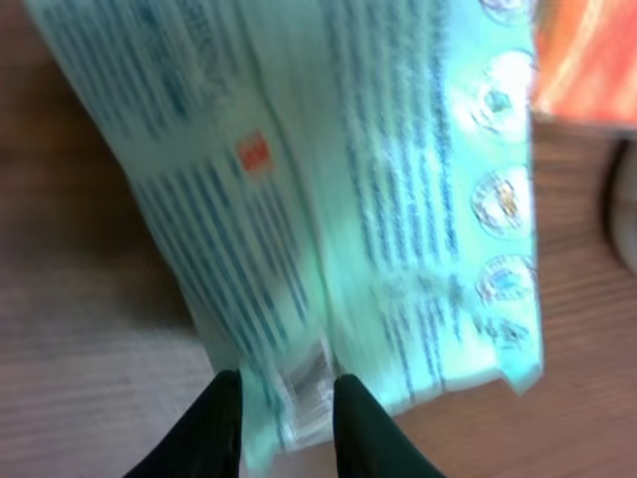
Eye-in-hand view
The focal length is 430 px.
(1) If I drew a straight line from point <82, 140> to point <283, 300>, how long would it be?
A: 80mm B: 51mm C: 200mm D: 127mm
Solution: B: 51mm
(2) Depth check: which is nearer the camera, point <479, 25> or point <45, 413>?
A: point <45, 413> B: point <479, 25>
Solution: B: point <479, 25>
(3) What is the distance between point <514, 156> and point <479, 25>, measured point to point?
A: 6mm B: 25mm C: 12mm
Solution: B: 25mm
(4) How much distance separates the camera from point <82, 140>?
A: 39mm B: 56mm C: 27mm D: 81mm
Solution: D: 81mm
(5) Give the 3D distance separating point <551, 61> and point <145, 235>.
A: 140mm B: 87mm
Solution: B: 87mm
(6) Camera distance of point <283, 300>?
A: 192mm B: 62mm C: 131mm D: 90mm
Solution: D: 90mm
